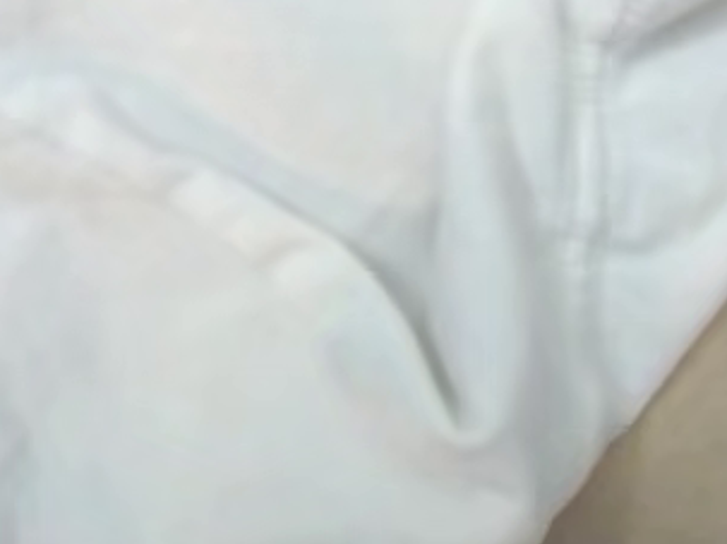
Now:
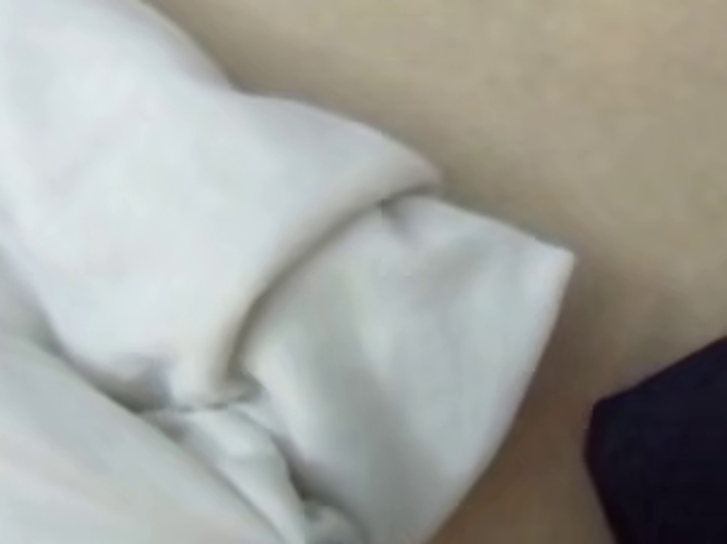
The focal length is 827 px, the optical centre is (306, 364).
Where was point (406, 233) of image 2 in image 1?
out of view
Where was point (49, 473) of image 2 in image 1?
out of view
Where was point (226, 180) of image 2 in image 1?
out of view
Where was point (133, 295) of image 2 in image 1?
out of view
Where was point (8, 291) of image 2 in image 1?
out of view
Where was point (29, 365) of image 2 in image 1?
out of view
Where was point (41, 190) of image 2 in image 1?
out of view
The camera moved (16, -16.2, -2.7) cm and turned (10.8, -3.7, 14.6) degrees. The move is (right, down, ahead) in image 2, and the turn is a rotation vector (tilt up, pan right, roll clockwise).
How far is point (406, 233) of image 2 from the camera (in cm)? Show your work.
Match in image 1: out of view, so can't triangulate
Depth ≈ 12.9 cm
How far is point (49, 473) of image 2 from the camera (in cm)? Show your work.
Match in image 1: out of view, so can't triangulate
Depth ≈ 14.0 cm
